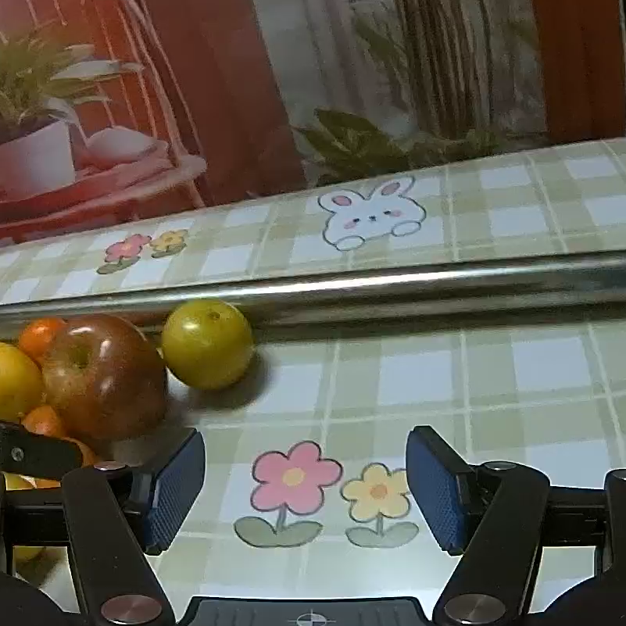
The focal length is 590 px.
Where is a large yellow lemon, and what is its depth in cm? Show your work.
Location: (207, 339)
Edge pixels: (161, 344), (253, 344)
Size in pixels = 253 - 161 = 92 px
Physical size ≈ 4.7 cm
Depth = focal length × physical size / size in pixels = 590 × 4.7 / 92 = 30.1 cm
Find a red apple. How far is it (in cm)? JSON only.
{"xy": [103, 370], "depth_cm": 26.0}
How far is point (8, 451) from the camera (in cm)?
19.0
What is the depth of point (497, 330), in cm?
28.4
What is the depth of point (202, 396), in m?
0.306
